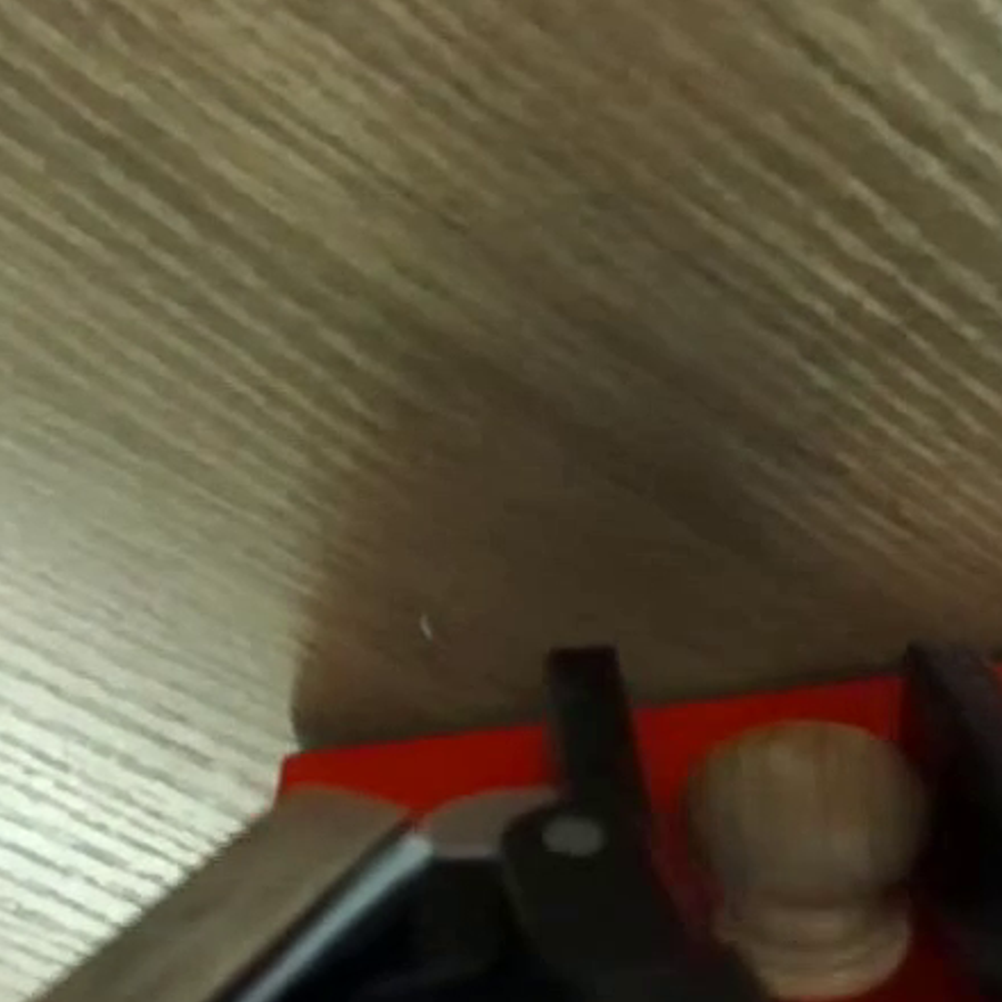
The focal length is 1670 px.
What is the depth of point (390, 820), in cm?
12.5
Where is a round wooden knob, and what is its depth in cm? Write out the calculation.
Location: (805, 789)
Edges: (807, 723), (807, 998)
Apparent size = 998 - 723 = 275 px
True size ≈ 2.7 cm
Distance from the camera = focal length × true size / apparent size = 1670 × 2.7 / 275 = 16.4 cm
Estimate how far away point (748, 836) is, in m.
0.16
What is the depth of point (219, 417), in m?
0.19
